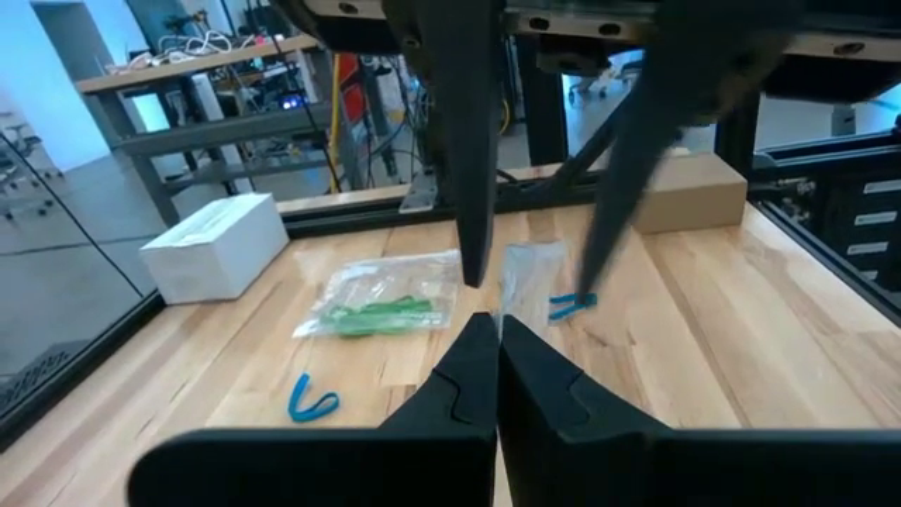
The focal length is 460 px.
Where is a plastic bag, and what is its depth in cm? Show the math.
Location: (389, 295)
Edges: (313, 304), (458, 287)
Span in the image = sqrt((458 - 313)^2 + (304 - 287)^2) = 146 px
Real span ≈ 16.6 cm
Depth = focal length * real span / span in the image = 460 * 16.6 / 146 = 52.3 cm
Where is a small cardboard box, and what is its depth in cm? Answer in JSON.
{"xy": [214, 252], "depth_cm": 52.9}
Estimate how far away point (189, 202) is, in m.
3.033
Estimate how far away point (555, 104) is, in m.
0.963
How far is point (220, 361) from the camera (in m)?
0.452
